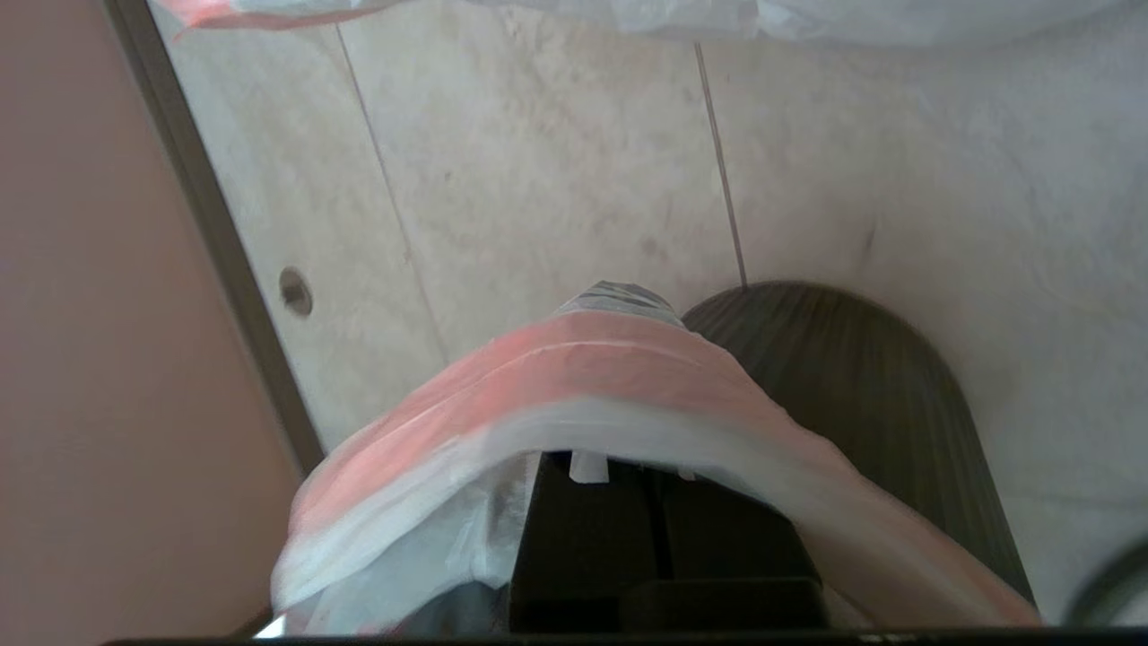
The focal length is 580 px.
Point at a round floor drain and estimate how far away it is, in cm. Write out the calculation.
Location: (292, 285)
Endpoints: (283, 269), (306, 315)
Span in the image = sqrt((306 - 283)^2 + (315 - 269)^2) = 51 px
Physical span ≈ 5.9 cm
Depth = focal length * physical span / span in the image = 580 * 5.9 / 51 = 67.1 cm
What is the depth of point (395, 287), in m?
0.550
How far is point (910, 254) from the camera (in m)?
0.300
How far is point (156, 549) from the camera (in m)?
0.634
